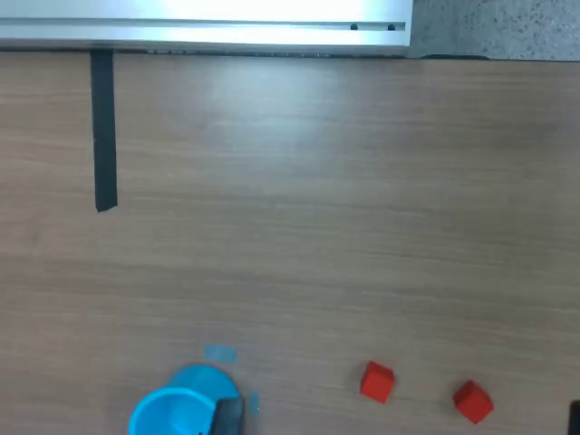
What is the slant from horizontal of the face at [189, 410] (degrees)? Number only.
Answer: 2
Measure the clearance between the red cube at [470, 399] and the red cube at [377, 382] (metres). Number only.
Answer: 0.060
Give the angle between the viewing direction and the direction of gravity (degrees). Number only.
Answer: 13
